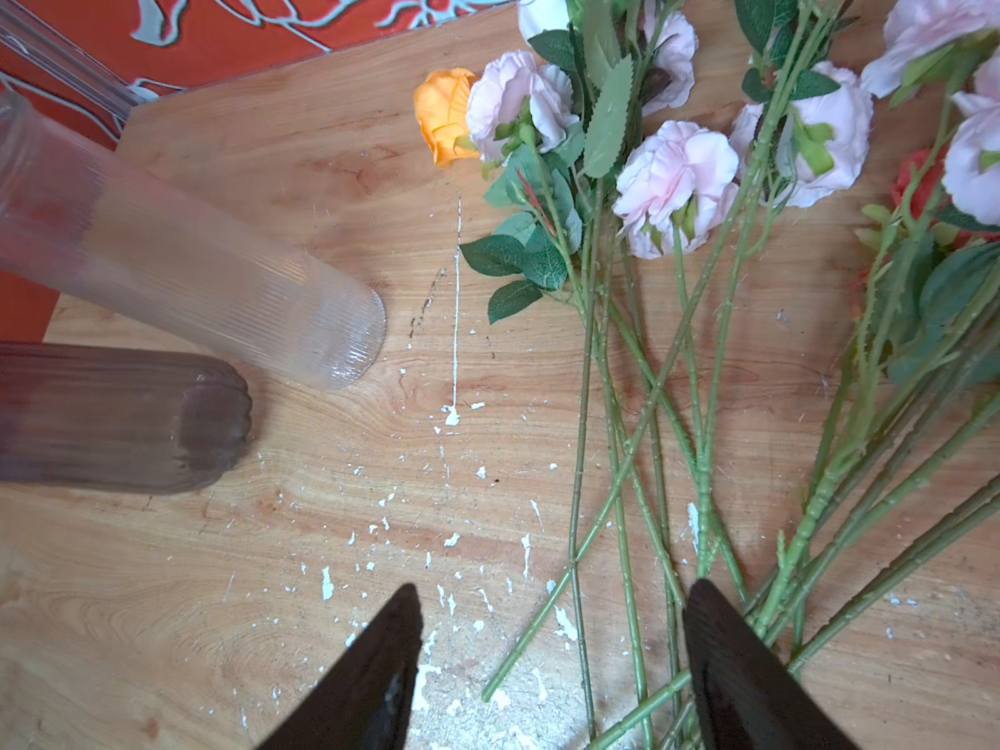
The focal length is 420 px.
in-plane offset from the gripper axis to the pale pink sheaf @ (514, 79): left: 2.3 cm / up: 11.8 cm
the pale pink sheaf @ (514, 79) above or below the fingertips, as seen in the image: above
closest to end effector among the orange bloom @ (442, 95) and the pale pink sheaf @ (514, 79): pale pink sheaf
